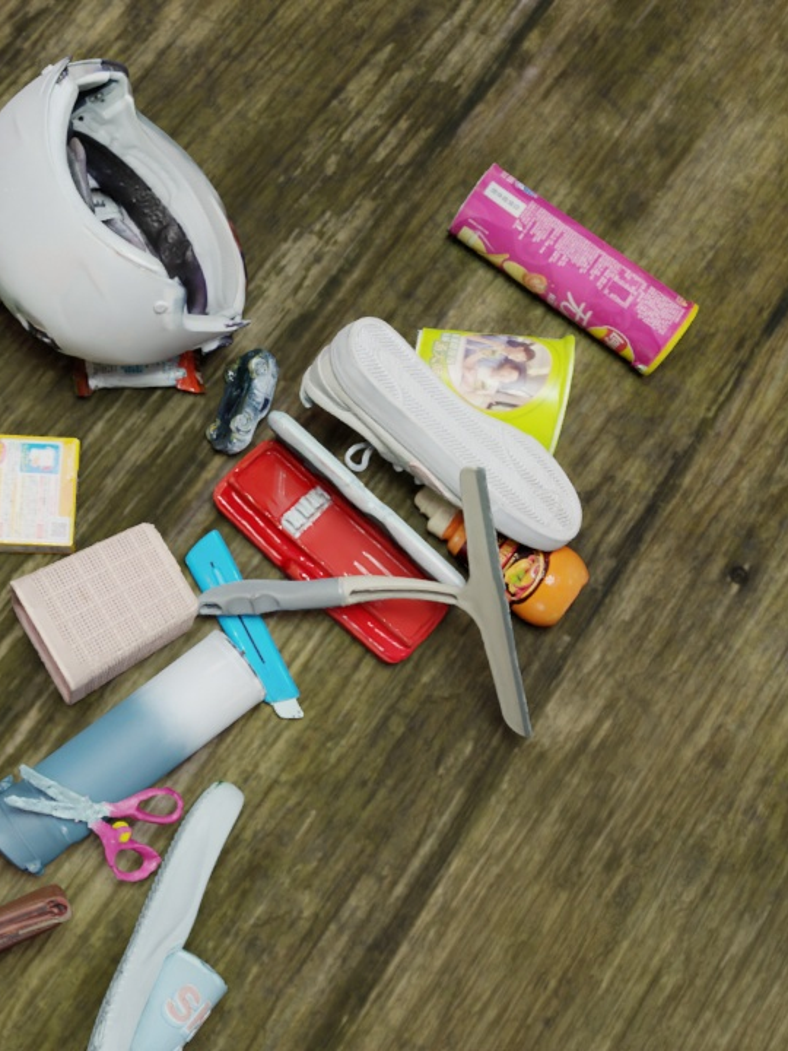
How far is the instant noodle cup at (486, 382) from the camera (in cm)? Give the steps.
Edge pixels: (416, 350), (575, 350)
Real size across the view ≈ 12.7 cm
Size in pixels = 575 − 416 = 159 px
Focal length ≈ 1340 px
Depth = focal length × real size ÷ size in pixels = 1340 × 12.7 ÷ 159 = 107.0 cm
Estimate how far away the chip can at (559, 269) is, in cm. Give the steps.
Edge pixels: (468, 196), (676, 344)
Real size across the view ≈ 21.5 cm
Size in pixels = √((676 − 468)² + (344 − 196)²) = 255 px
Depth = focal length × real size ÷ size in pixels = 1340 × 21.5 ÷ 255 = 113.0 cm
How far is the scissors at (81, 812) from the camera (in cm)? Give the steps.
Edge pixels: (19, 778), (160, 857)
Real size across the view ≈ 11.2 cm
Size in pixels = √((160 − 19)² + (857 − 778)²) = 162 px
Depth = focal length × real size ÷ size in pixels = 1340 × 11.2 ÷ 162 = 92.6 cm
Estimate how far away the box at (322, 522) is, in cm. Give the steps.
Edge pixels: (244, 455), (433, 630)
Real size across the view ≈ 19.6 cm
Size in pixels = √((433 − 244)² + (630 − 455)²) = 258 px
Depth = focal length × real size ÷ size in pixels = 1340 × 19.6 ÷ 258 = 101.8 cm
